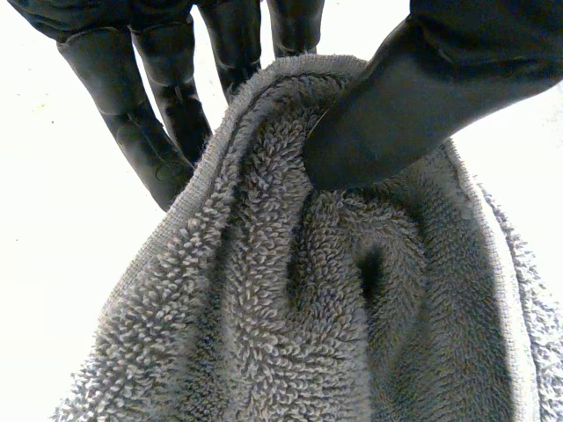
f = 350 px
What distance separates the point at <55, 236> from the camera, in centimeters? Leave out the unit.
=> 56.6
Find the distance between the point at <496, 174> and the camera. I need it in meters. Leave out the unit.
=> 0.702
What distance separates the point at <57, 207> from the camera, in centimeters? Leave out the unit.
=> 56.3
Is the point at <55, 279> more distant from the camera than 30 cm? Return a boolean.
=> True
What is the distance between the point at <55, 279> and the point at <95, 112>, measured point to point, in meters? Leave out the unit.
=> 0.285
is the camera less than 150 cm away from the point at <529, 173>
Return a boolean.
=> True
